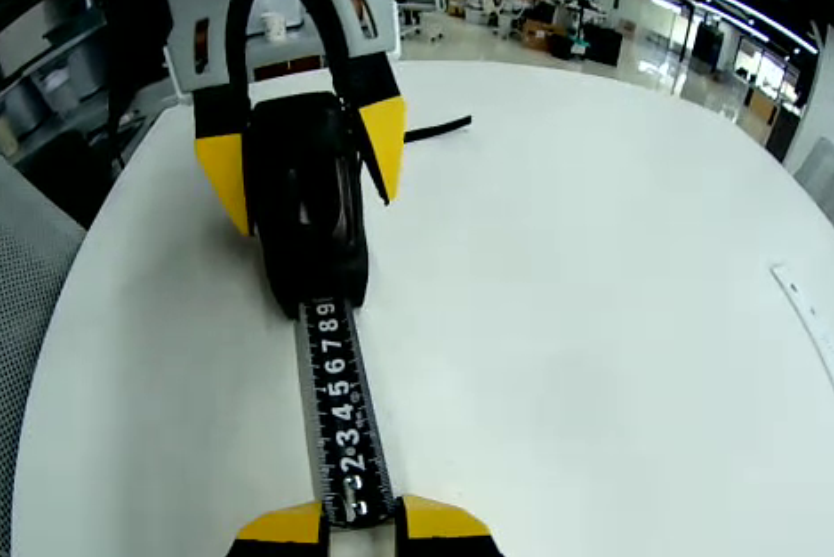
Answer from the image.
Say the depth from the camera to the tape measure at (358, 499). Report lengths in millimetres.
Around 110 mm.
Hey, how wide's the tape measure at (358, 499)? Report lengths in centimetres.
Around 2.5 cm.
